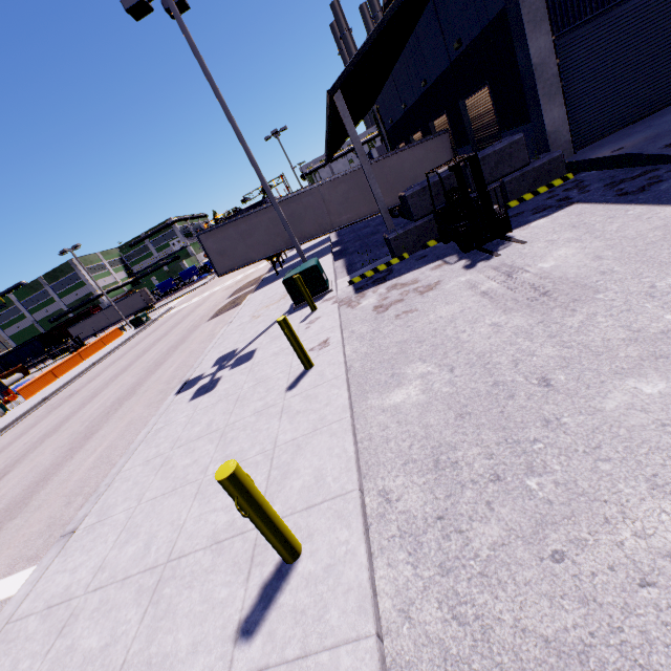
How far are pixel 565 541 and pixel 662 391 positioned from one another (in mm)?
1811

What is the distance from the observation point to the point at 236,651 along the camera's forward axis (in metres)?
2.74

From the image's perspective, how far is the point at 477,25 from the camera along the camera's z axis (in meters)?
12.2

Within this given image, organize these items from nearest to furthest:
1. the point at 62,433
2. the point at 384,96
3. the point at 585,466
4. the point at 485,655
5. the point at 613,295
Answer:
1. the point at 485,655
2. the point at 585,466
3. the point at 613,295
4. the point at 62,433
5. the point at 384,96

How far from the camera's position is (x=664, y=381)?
10.6 ft

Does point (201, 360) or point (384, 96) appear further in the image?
point (384, 96)

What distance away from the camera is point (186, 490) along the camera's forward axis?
5094 mm

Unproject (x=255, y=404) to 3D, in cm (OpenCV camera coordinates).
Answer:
(-157, 134, 657)

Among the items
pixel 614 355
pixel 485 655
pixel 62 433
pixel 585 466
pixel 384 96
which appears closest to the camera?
pixel 485 655

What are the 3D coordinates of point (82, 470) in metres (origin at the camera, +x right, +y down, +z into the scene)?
(-6.41, 3.41, 8.49)

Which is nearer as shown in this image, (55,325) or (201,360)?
(201,360)

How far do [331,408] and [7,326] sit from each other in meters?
98.3

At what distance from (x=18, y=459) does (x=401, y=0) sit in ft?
64.7

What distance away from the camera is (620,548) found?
231 centimetres

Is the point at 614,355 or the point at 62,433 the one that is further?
the point at 62,433

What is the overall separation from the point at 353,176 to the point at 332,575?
19402mm

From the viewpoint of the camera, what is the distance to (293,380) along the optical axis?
6727 millimetres

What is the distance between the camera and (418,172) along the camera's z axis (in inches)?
743

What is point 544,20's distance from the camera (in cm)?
985

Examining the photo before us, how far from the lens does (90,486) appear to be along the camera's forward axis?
740 cm

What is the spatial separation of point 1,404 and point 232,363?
25.7 metres

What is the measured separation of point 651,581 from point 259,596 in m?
2.97

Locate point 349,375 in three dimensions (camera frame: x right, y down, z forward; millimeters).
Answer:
(259, 737, 6129)
